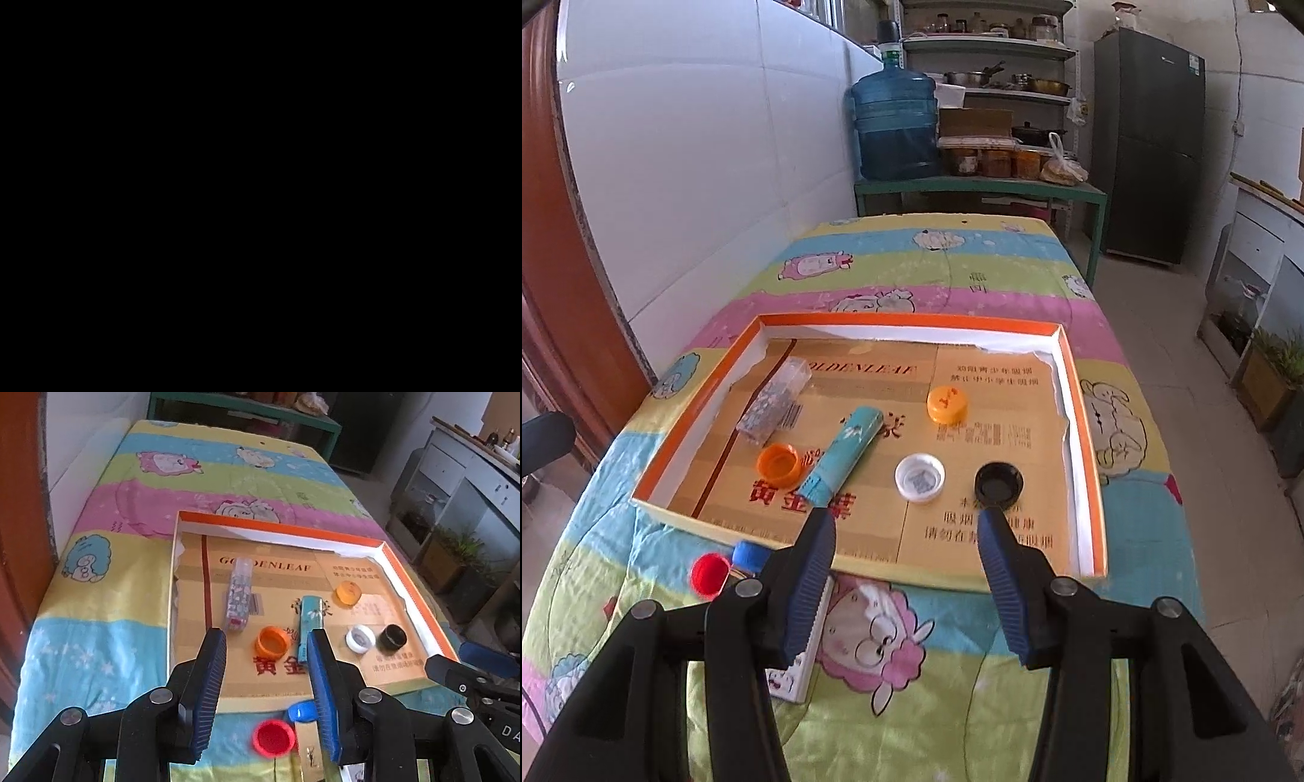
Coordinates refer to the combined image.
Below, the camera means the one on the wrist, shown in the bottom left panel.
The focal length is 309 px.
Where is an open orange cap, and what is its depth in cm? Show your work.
Pixel: (273, 640)
Opposite edges: (256, 639), (289, 648)
Apparent span = sqrt((289 - 256)**2 + (648 - 639)**2) = 34 px
Actual span ~ 3.2 cm
Depth = focal length * actual span / apparent span = 309 * 3.2 / 34 = 29.1 cm
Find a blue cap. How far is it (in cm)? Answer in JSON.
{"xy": [300, 712], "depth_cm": 21.0}
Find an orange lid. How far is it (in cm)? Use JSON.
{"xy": [349, 592], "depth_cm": 34.5}
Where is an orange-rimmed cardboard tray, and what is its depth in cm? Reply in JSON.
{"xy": [274, 528], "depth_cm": 38.9}
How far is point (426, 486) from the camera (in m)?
1.55
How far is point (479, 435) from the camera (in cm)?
158.1
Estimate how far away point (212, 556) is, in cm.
35.0
